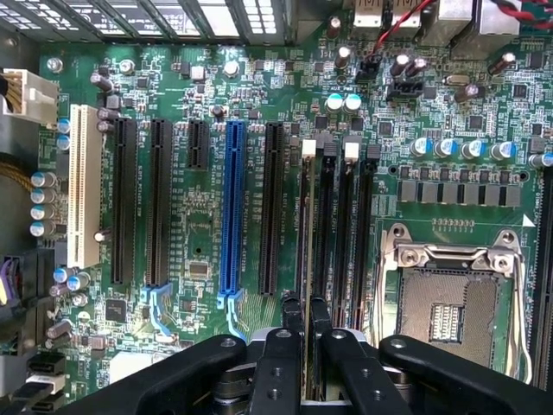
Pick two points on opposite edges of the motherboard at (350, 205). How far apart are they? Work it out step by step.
Real size ≈ 26.5 cm
Endpoints: (52, 220), (541, 197)
Size in pixels = sqrt((541 - 52)^2 + (220 - 197)^2) = 490 px
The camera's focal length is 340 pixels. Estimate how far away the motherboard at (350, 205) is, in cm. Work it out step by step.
Depth = focal length * real size / size in pixels = 340 * 26.5 / 490 = 18.4 cm
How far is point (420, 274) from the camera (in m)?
0.18
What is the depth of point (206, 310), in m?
0.19
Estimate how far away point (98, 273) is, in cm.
19.3
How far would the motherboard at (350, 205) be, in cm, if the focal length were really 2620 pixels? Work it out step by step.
Depth = focal length * real size / size in pixels = 2620 * 26.5 / 490 = 141.7 cm
